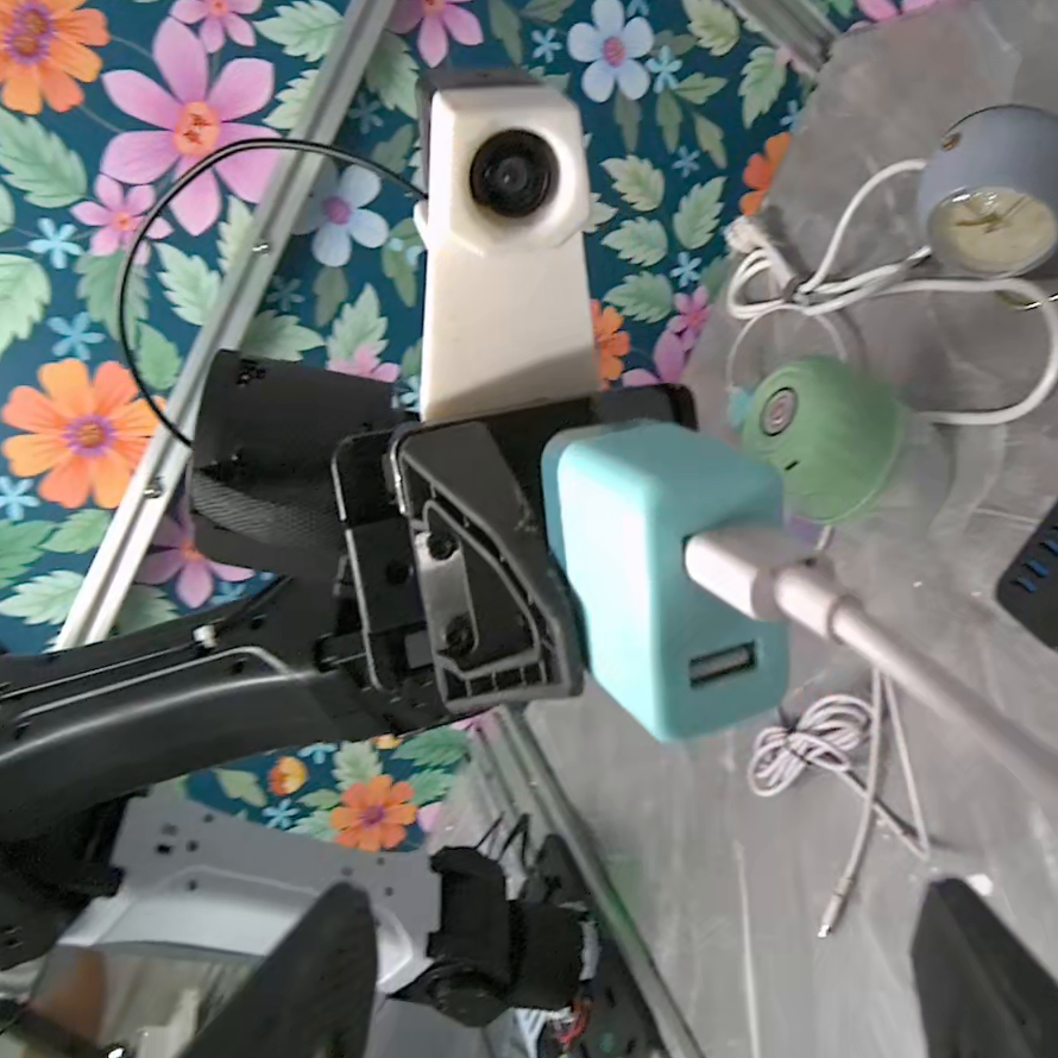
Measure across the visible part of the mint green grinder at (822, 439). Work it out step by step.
Real size ≈ 8.9 cm
Endpoints: (752, 403), (894, 477)
Size in pixels = √((894 − 752)² + (477 − 403)²) = 160 px
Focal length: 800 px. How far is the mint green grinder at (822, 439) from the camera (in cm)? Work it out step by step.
Depth = focal length × real size / size in pixels = 800 × 8.9 / 160 = 44.5 cm
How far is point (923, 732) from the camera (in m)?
0.443
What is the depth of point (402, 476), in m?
0.190
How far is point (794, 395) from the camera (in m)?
0.457
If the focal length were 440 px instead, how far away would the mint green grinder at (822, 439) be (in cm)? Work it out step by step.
Depth = focal length × real size / size in pixels = 440 × 8.9 / 160 = 24.5 cm
